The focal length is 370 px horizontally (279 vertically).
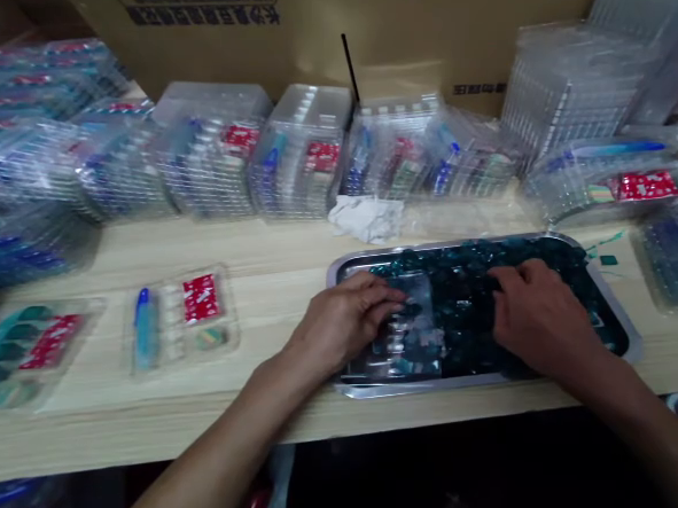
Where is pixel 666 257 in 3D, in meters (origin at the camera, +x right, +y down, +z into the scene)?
(0.352, 0.008, 0.337)

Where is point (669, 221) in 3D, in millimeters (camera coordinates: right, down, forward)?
(362, -44, 336)

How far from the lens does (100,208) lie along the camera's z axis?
1.972ft

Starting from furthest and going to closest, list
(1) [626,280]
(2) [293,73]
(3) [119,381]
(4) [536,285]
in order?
(2) [293,73], (3) [119,381], (1) [626,280], (4) [536,285]

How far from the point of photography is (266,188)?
0.473 meters

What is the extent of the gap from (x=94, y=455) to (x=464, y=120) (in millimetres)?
623

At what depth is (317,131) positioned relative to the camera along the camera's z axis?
0.526 metres

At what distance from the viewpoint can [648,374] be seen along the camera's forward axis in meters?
0.303

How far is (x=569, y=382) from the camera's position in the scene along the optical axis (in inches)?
10.14

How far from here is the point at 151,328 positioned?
47.8 cm

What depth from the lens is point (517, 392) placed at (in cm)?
33.2

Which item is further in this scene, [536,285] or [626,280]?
[626,280]

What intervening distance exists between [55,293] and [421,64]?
2.196ft

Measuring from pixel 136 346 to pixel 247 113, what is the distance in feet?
1.394

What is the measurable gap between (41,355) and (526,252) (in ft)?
1.847

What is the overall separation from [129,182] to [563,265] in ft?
1.868

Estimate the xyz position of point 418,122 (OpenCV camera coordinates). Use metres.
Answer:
(0.123, -0.275, 0.532)

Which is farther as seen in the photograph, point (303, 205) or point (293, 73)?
point (293, 73)

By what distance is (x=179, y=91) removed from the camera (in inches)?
23.81

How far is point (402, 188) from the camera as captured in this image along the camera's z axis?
48.2 cm

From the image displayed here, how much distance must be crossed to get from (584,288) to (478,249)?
129 millimetres

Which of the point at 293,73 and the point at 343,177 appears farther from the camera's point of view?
the point at 293,73

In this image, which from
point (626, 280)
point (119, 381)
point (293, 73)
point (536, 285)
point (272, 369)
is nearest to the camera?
point (536, 285)
